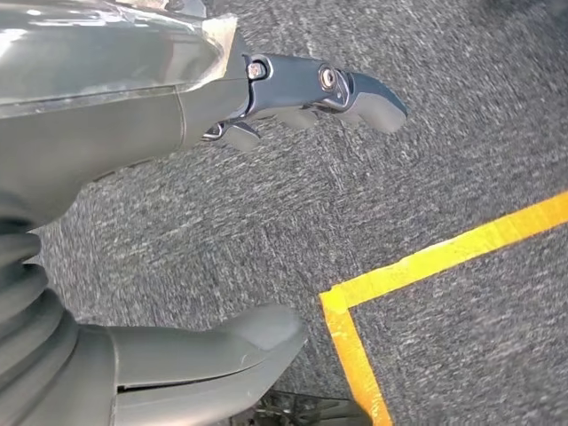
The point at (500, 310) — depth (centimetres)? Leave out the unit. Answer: 44.9
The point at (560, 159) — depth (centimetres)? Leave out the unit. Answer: 46.7
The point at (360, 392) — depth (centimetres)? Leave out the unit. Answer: 46.6
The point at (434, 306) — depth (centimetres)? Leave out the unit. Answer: 46.6
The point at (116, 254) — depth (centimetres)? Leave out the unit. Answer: 56.4
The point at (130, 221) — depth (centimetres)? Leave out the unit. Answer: 57.3
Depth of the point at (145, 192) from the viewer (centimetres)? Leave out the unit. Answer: 58.5
